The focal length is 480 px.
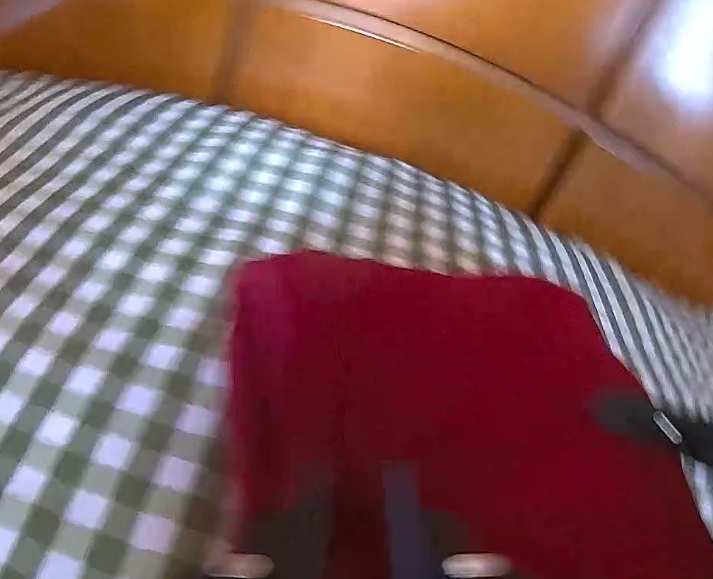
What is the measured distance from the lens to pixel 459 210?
1.369 feet

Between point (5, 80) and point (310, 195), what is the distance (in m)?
0.378

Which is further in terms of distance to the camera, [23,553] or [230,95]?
[230,95]

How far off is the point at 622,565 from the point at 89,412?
0.786 ft

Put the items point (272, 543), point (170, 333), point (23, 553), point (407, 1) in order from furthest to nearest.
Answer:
point (407, 1) > point (170, 333) > point (23, 553) > point (272, 543)

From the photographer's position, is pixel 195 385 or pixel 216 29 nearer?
pixel 195 385

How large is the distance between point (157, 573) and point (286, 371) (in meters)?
0.102

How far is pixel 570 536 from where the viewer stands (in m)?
0.173

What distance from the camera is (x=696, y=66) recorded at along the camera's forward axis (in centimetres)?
41.4

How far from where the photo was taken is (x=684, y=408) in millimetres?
323

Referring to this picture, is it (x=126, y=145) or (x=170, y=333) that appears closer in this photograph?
(x=170, y=333)

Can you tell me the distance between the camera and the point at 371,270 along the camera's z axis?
0.893 feet

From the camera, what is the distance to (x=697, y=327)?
470 mm

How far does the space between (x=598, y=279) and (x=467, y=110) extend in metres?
0.232

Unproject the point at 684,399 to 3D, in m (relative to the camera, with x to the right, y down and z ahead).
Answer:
(0.287, 0.085, 0.337)

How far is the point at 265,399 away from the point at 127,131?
0.923 feet

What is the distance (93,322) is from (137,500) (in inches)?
3.57

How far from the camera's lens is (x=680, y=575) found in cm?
16.5

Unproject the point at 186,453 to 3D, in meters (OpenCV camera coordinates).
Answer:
(-0.064, 0.060, 0.163)

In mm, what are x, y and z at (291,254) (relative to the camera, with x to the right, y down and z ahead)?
(-36, -20, 267)

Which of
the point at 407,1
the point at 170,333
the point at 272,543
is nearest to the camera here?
the point at 272,543

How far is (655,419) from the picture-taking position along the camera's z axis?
0.788ft

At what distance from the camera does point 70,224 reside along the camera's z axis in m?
0.241
